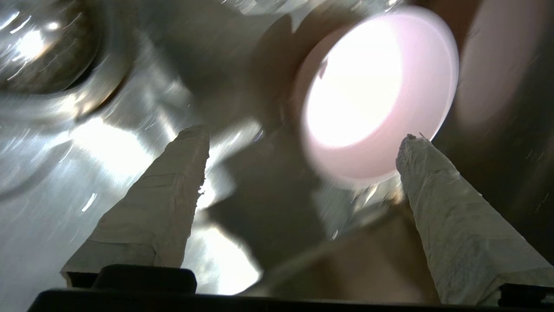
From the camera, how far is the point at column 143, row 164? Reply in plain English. Around 20.6 centimeters.
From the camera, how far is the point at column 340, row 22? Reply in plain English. 21.1 centimeters or so.
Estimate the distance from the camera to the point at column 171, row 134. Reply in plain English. I'd estimate 20.6 centimeters.
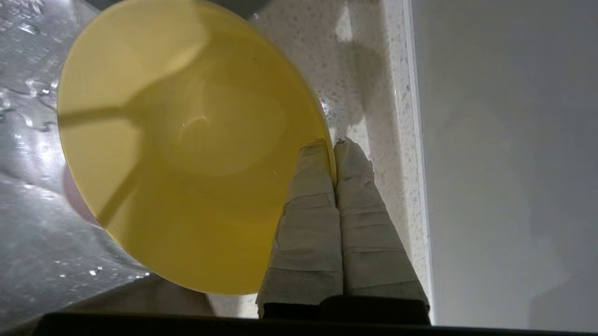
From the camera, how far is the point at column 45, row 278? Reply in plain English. Around 40.1 centimeters.
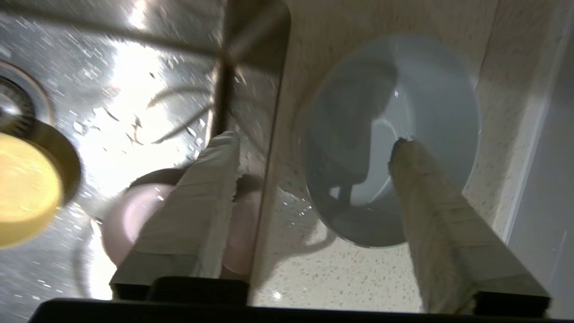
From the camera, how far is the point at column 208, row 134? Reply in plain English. Around 39.2 centimeters.
